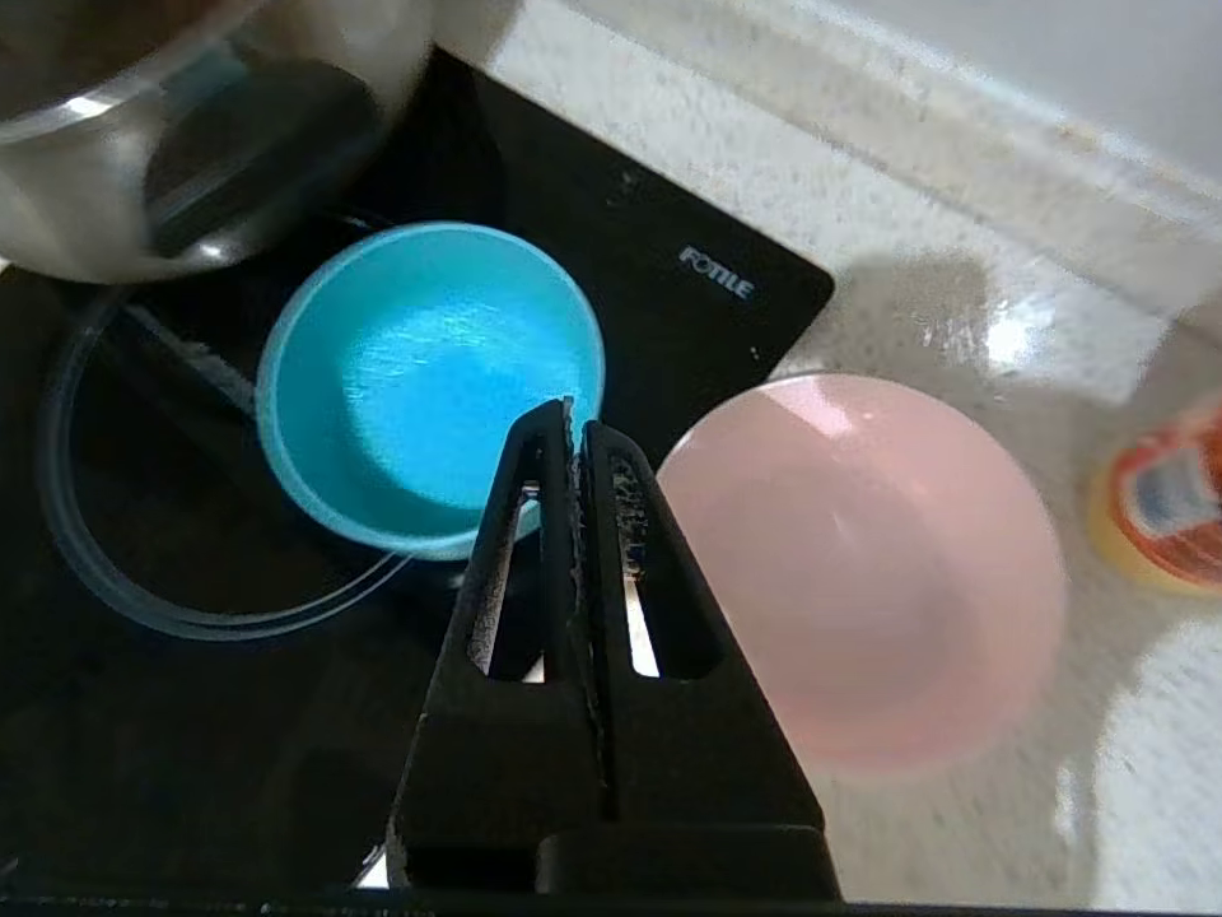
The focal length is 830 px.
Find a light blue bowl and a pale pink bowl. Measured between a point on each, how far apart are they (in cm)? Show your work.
Light blue bowl: at (437, 329), depth ≈ 31.5 cm
Pale pink bowl: at (861, 513), depth ≈ 29.6 cm
Offset in the image plane ≈ 16.7 cm
Depth offset = 31.5 - 29.6 = 1.9 cm
Distance = sqrt(offset in the image plane^2 + depth offset^2) = sqrt(16.7^2 + 1.9^2) = 16.8 cm
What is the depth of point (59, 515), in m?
0.34
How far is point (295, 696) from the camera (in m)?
0.30
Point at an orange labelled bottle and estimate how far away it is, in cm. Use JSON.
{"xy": [1194, 494], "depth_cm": 24.1}
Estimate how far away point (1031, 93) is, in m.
0.34
